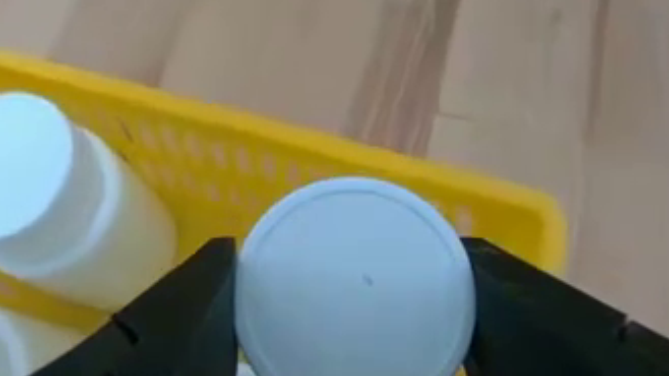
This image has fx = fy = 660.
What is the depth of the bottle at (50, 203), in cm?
14.9
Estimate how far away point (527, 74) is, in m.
0.210
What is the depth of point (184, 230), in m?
0.197
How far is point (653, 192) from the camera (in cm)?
19.0
